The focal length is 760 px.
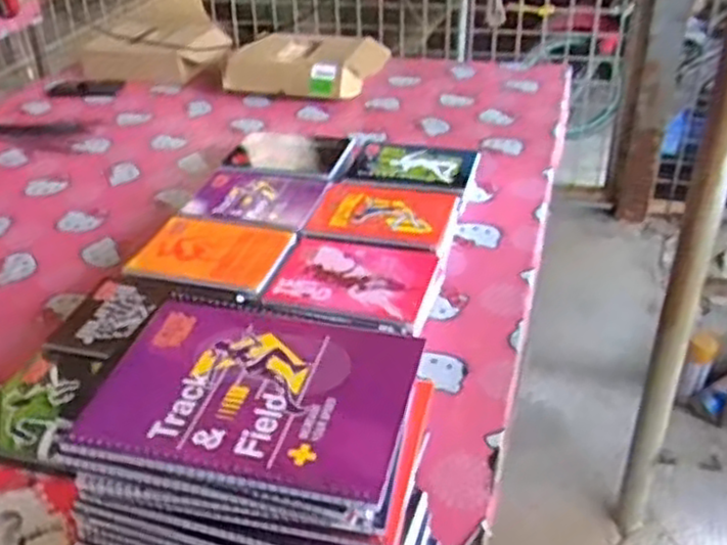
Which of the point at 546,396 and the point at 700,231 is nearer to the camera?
the point at 700,231

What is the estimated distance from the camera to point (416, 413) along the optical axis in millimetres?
540

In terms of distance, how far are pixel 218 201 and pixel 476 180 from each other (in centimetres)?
44.3

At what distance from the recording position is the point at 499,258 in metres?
1.153

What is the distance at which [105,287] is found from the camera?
101.1 cm

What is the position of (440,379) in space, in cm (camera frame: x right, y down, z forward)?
(9.2, 12.9, 92.2)

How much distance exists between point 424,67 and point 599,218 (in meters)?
0.625

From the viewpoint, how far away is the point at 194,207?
3.903 ft

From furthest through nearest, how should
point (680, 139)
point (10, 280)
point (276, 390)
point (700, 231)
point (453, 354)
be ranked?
point (680, 139), point (700, 231), point (10, 280), point (453, 354), point (276, 390)

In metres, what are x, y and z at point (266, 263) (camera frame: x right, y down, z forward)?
(-0.135, -0.013, 1.049)

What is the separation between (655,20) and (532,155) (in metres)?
0.570

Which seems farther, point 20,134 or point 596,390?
point 596,390

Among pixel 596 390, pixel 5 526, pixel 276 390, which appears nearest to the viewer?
pixel 276 390

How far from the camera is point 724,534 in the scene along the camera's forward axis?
6.039 feet

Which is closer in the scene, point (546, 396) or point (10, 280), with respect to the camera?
point (10, 280)

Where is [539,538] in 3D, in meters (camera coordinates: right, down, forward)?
(0.405, 0.615, 1.781)

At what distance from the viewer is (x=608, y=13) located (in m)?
1.842

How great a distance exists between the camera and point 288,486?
42.0cm

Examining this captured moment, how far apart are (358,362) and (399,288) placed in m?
0.481

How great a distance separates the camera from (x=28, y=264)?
1.151 meters

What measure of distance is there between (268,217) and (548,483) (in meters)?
1.115

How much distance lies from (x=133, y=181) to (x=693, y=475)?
4.655ft

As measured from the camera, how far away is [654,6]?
1.766 m
